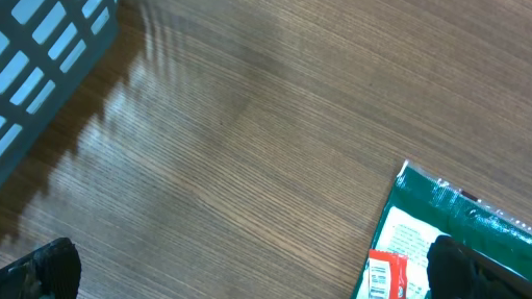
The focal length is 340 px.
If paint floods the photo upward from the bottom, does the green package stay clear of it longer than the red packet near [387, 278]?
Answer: yes
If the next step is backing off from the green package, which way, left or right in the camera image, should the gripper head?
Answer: left
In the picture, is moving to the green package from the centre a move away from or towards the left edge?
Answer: away from
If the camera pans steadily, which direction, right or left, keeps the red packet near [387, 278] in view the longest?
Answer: right
